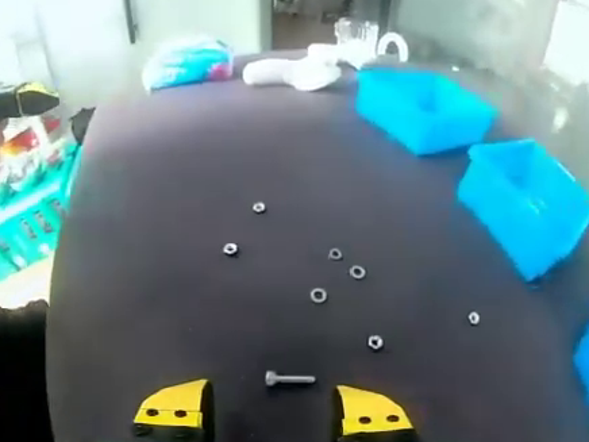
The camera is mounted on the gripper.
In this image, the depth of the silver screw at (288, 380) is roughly 12.6 cm.
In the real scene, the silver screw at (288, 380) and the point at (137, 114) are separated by 37.3 cm, point to point.
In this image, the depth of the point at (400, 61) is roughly 57.7 cm.
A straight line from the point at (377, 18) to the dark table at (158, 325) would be 81.6 cm long.
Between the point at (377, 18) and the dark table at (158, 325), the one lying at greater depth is the point at (377, 18).
